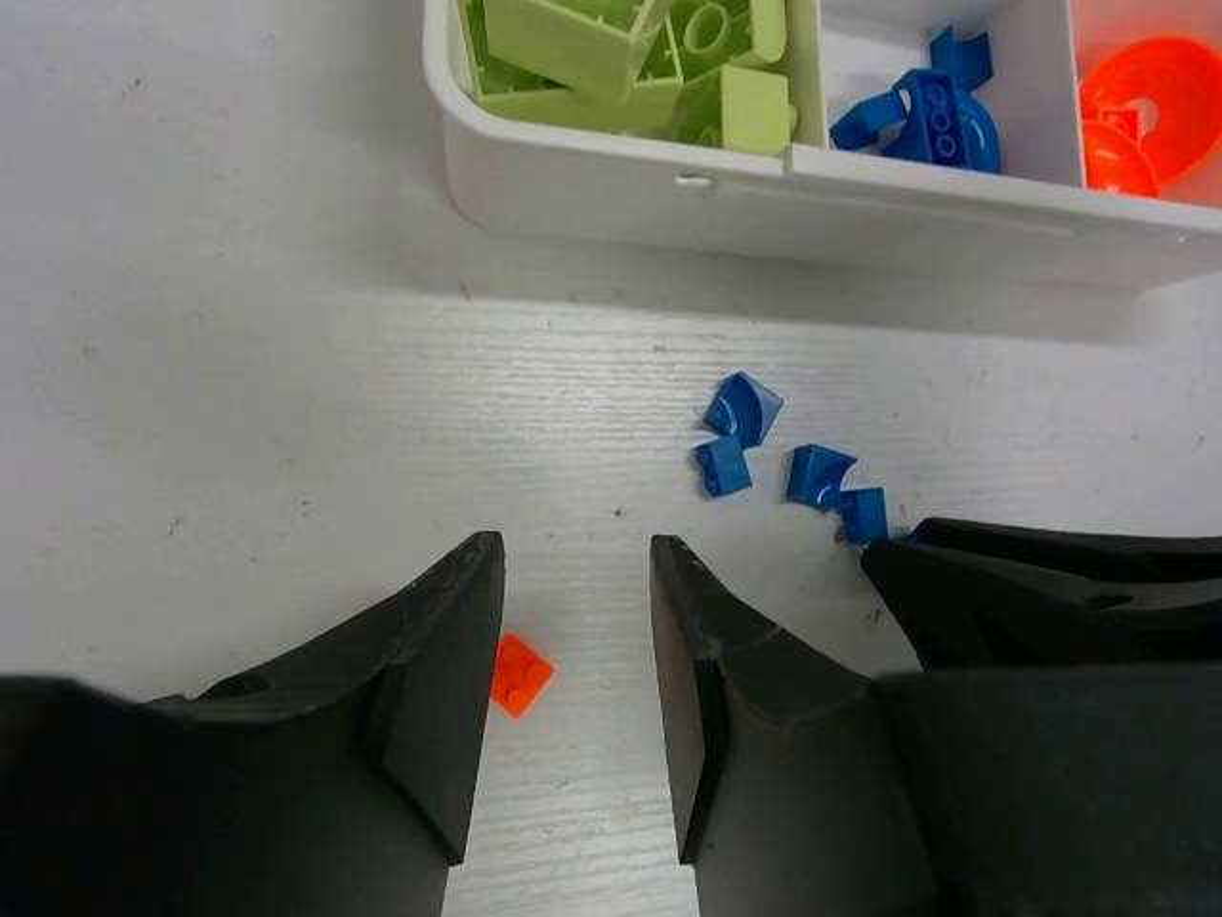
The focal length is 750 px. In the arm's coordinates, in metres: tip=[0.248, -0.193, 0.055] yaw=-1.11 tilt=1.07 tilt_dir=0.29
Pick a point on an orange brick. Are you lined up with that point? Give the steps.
Orange brick: pixel (518, 673)
Going straight down, the gripper lands at: (538, 559)
Offset right in the picture ≈ -0.004 m
Offset up in the picture ≈ -0.029 m
Picture right, in the arm's axes = (cos(yaw), sin(yaw)) = (cos(-1.11), sin(-1.11)) = (0.445, -0.896)
Picture up, in the arm's axes = (-sin(yaw), cos(yaw)) = (0.896, 0.445)
Move = offset right * picture right + offset up * picture up = -0.004 * (0.445, -0.896) + (-0.029) * (0.896, 0.445) = (-0.028, -0.009) m
New position = tip + move = (0.248, -0.193) + (-0.028, -0.009) = (0.220, -0.202) m
Distance to move = sqrt((-0.028)^2 + (-0.009)^2) = 0.029 m
Lined up (within 0.02 m)? 0.029 >= 0.02, so no
